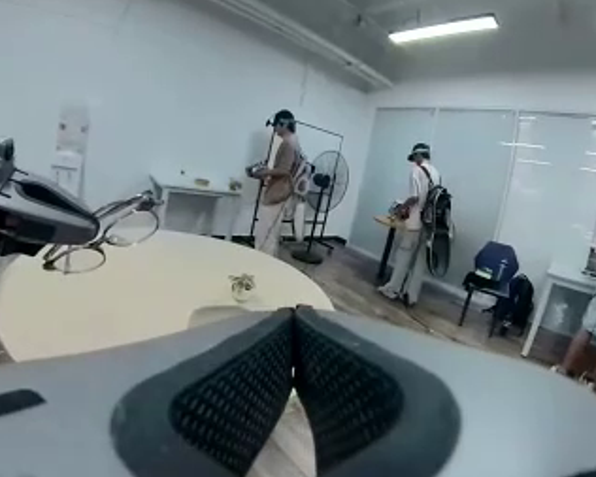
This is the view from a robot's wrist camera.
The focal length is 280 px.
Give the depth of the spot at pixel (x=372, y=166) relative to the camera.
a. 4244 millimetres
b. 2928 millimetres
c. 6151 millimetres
a
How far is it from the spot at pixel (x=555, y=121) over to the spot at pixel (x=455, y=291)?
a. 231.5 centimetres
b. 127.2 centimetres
a
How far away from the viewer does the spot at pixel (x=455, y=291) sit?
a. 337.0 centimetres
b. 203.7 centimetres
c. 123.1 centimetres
a
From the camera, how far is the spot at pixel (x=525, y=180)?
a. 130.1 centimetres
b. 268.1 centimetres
b
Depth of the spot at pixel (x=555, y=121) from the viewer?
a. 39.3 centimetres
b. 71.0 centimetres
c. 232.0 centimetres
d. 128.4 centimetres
c
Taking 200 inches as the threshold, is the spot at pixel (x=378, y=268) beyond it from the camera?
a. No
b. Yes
a
